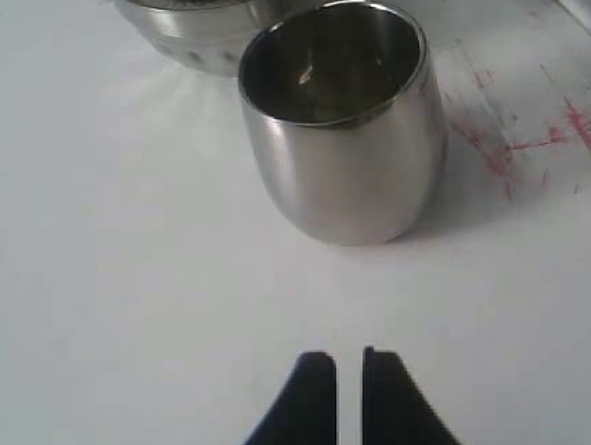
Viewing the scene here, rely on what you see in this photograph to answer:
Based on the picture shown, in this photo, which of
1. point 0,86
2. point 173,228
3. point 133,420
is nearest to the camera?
point 133,420

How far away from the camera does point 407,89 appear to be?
0.307 meters

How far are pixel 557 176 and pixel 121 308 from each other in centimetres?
25.6

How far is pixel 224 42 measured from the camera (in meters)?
0.453

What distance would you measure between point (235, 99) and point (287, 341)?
21.8cm

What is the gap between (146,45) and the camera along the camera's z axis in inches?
22.35

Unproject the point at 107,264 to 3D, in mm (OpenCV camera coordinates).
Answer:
(-110, 24, 408)

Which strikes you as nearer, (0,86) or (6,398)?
(6,398)

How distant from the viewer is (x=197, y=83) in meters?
0.517

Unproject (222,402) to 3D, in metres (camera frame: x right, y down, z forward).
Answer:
(-0.034, 0.085, 0.327)

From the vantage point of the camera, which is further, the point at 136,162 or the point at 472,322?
the point at 136,162

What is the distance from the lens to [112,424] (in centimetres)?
33.0

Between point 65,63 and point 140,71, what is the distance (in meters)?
0.072

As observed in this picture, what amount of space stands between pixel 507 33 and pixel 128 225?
0.960 ft

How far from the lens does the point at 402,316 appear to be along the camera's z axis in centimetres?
33.9

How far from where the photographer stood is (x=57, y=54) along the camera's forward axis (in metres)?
0.581

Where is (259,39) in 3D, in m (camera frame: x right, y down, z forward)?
(-0.020, -0.102, 0.383)

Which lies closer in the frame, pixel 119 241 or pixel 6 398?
pixel 6 398

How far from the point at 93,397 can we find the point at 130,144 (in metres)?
0.197

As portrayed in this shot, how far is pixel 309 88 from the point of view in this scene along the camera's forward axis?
413 millimetres

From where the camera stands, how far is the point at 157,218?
1.402ft

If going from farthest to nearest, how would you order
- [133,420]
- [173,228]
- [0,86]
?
[0,86]
[173,228]
[133,420]

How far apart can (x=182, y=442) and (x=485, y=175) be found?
22.1cm
